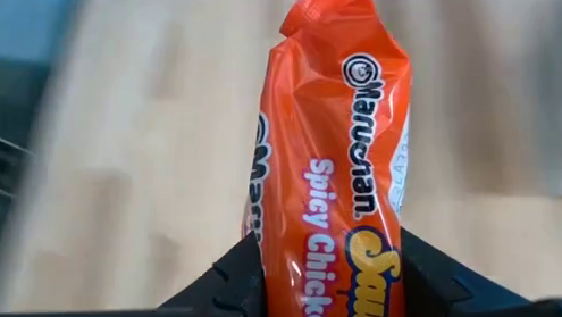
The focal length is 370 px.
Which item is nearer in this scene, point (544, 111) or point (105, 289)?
point (544, 111)

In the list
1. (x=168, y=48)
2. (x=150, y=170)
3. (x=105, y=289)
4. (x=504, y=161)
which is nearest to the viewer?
(x=504, y=161)

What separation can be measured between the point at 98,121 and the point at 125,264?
0.143 metres

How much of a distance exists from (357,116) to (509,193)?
218 millimetres

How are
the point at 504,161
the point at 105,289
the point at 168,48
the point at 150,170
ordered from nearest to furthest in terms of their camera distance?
1. the point at 504,161
2. the point at 105,289
3. the point at 150,170
4. the point at 168,48

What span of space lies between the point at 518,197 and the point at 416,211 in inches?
2.67

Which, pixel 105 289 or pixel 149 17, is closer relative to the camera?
pixel 105 289

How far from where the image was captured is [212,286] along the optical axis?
0.065 m

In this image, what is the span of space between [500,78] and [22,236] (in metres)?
0.417

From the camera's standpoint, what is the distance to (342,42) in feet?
0.292

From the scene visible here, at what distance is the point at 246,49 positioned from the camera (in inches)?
13.52

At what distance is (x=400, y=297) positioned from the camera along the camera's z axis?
7.2cm

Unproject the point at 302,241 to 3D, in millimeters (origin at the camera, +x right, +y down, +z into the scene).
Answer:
(4, 17, 73)

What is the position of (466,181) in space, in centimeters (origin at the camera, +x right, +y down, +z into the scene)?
(13.0, 1.6, 25.5)

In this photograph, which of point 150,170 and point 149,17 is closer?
point 150,170

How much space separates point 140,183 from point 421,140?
0.761 ft

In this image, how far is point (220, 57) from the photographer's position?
347 mm

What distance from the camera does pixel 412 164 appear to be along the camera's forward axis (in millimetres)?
268

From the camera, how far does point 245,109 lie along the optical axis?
319mm

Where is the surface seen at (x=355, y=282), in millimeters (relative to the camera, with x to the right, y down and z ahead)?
(15, 24, 70)

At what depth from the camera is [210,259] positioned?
0.910 ft

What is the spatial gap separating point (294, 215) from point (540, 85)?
27.7 centimetres

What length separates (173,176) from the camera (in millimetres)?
312
